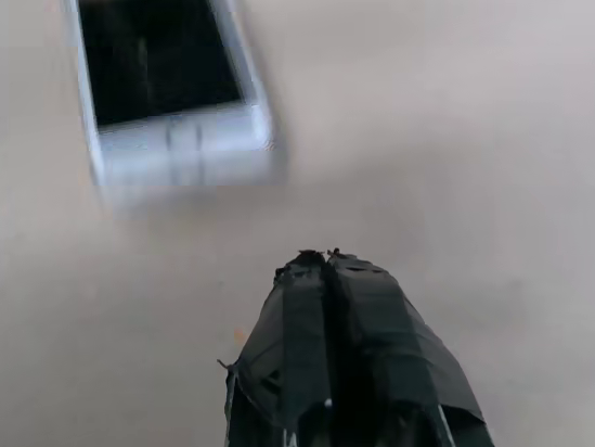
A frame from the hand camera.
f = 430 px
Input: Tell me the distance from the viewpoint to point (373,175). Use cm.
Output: ~14.3 cm.
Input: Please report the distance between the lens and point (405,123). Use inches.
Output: ~6.0 in.
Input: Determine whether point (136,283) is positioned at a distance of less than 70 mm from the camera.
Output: Nope.
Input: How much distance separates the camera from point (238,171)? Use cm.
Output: ~13.7 cm.
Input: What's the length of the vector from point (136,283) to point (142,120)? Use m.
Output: ~0.051 m.
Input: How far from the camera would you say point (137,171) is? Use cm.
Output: ~13.1 cm.
